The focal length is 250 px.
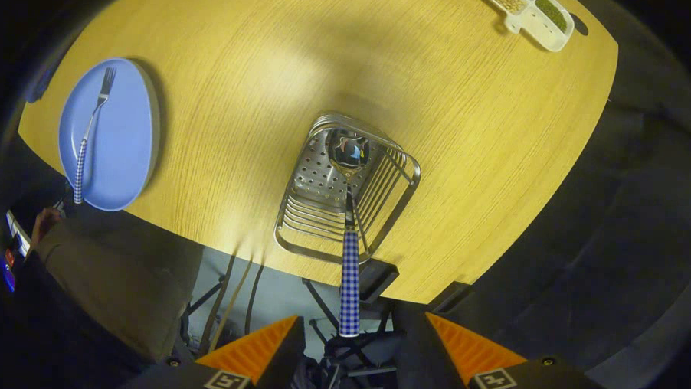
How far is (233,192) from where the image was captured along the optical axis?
262 mm

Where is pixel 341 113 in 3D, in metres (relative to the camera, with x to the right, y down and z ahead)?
(-0.005, -0.090, 0.233)

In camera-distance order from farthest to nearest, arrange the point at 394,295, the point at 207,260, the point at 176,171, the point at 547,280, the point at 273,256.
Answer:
the point at 207,260 → the point at 547,280 → the point at 394,295 → the point at 273,256 → the point at 176,171

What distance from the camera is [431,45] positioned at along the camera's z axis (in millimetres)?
199

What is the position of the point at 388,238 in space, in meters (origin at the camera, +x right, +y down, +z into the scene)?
(0.055, 0.064, 0.312)

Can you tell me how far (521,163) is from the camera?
271 millimetres

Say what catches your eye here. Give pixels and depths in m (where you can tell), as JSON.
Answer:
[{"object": "fork", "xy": [86, 137]}, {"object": "wooden table", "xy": [328, 51], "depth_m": 0.200}, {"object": "wire cutlery holder", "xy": [338, 188]}, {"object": "spoon", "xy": [350, 273]}, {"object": "blue plate", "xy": [126, 143]}]

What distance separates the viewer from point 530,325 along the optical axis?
477 mm

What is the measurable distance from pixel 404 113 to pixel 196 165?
8.92 inches

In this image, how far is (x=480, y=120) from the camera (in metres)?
0.242

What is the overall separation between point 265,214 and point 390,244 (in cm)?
16.4

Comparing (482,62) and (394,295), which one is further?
(394,295)

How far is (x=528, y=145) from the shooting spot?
0.258 meters

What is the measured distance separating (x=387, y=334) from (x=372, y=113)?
95.9 cm

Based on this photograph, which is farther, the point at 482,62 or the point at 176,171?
the point at 176,171

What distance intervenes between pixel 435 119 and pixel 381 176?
92mm

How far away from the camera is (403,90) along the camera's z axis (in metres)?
0.224

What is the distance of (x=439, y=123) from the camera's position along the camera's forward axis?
24.3 centimetres
